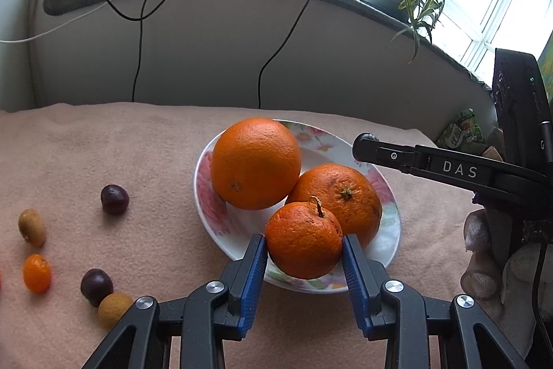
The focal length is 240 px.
Prompt: 3 centimetres of clearance, enough for the large orange at 255,160?
Response: No

Prompt: For a two-finger grasp, how wide is the brownish fruit at 303,233?
Response: 3.7 centimetres

Prompt: What's the camera depth reading for the brownish fruit at 303,233?
Response: 10.6 centimetres

Prompt: Guess how far the large orange at 255,160 is from the lens.
Response: 14.4 centimetres

Prompt: Give me the range from the camera to the floral white plate at 231,226.
Response: 15.9 centimetres

